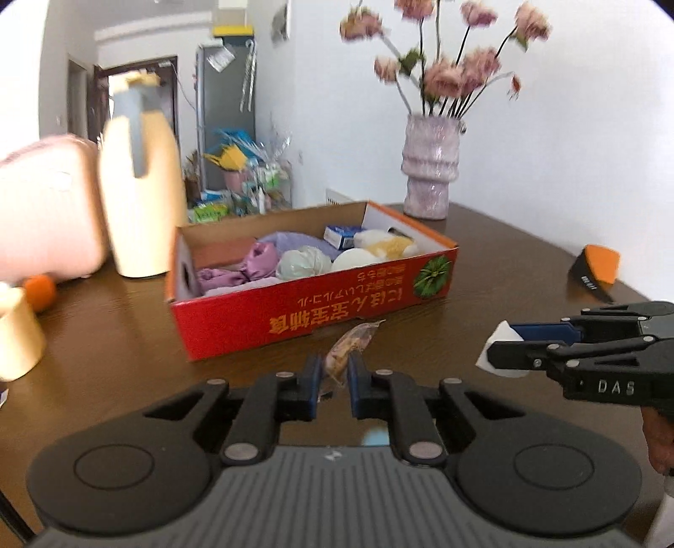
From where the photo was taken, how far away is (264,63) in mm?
2185

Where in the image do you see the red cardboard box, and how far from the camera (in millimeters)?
(319, 312), 318 millimeters

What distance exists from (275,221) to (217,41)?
2.93 meters

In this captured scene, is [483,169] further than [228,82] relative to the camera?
No

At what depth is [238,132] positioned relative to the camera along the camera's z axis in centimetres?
236.2

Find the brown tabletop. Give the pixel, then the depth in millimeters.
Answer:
[105,337], 302 millimeters

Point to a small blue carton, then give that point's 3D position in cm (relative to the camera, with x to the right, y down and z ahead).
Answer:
(343, 234), at (1.4, -7.3, 48.6)

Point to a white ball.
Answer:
[354,259]

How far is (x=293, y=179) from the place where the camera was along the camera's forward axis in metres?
2.06

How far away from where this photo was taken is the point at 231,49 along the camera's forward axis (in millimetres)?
2246

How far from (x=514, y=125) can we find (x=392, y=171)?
579 millimetres

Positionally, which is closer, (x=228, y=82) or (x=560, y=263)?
(x=560, y=263)

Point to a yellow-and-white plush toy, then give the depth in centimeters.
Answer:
[386,242], 40.9 centimeters

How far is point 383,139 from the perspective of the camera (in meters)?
1.16

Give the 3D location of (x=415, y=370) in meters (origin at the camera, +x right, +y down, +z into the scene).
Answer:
(0.077, 0.084, 0.284)

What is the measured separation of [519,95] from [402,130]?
0.52 m

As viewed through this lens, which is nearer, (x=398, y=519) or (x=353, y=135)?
(x=398, y=519)

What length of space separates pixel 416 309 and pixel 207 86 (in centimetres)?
299.2

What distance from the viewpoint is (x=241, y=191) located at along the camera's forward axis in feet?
7.88

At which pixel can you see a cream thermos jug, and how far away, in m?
[140, 202], 0.380 m

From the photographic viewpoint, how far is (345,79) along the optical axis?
127.0cm

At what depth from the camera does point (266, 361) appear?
0.958 feet

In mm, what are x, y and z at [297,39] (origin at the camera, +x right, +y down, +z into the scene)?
(-238, -1549, 1570)
